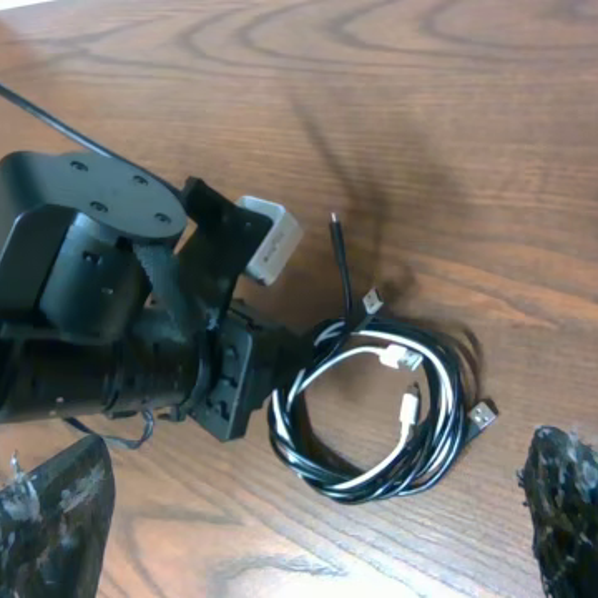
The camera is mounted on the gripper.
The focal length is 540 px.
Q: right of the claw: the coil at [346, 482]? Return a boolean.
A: true
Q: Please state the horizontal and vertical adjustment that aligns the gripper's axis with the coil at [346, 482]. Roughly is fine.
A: right by 2 centimetres / down by 17 centimetres
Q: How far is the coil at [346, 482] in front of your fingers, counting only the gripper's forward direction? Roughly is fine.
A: 19 centimetres
